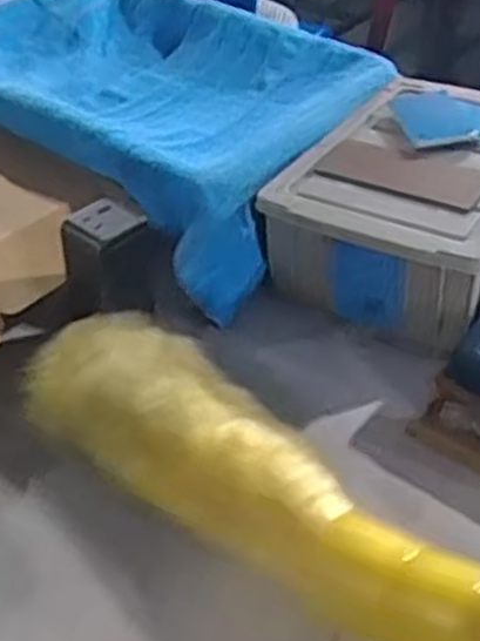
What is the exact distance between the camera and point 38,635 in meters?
0.577

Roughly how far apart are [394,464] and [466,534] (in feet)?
0.239

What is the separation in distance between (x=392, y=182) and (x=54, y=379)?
0.330m

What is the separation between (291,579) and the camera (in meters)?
0.570

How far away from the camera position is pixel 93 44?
1.075 metres

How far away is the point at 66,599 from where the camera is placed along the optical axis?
0.596 m

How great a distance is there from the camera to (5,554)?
61.7 cm

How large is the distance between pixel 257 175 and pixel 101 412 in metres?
0.270

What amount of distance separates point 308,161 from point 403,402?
0.242m

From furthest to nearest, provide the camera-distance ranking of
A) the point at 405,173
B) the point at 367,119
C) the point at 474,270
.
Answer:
the point at 367,119, the point at 405,173, the point at 474,270

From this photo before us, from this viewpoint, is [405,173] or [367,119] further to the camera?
[367,119]

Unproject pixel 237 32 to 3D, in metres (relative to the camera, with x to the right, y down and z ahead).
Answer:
(-0.003, -0.347, 1.054)

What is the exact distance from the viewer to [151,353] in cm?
69.1

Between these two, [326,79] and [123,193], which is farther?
[326,79]

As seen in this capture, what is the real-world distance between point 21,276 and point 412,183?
13.45 inches

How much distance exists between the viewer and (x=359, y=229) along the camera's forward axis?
2.365ft

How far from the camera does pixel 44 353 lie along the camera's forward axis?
0.704m

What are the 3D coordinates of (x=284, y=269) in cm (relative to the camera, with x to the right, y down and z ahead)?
(4.1, -4.7, 81.2)

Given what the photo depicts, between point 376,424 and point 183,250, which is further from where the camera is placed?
point 183,250

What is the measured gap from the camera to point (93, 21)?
1087 mm

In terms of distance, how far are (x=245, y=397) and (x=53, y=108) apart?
14.17 inches

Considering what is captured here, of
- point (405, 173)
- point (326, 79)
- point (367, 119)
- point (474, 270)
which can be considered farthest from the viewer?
point (326, 79)

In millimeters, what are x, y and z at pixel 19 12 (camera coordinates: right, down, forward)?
(-264, -369, 1056)
